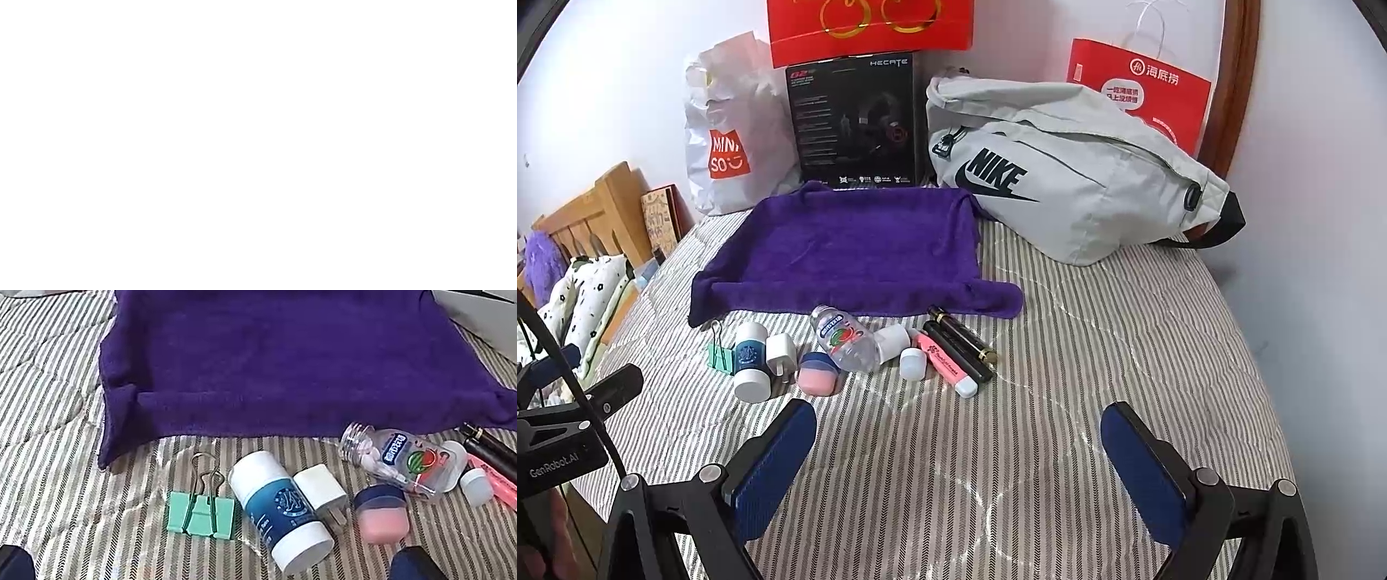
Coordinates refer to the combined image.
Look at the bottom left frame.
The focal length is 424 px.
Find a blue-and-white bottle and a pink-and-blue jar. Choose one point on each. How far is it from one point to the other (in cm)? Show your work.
Blue-and-white bottle: at (279, 511), depth ~ 24.2 cm
Pink-and-blue jar: at (382, 513), depth ~ 25.7 cm
Difference across the image ~ 7.2 cm
Depth difference = 25.7 - 24.2 = 1.5 cm
Straight-line distance = sqrt(difference across the image**2 + depth difference**2) = sqrt(7.2**2 + 1.5**2) = 7.4 cm
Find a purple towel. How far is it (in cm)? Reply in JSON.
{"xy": [282, 357], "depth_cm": 38.7}
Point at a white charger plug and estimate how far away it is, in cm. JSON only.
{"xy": [322, 491], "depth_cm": 26.1}
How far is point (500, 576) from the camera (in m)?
0.232
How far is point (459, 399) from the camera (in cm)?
30.6
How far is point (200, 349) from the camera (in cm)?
39.6
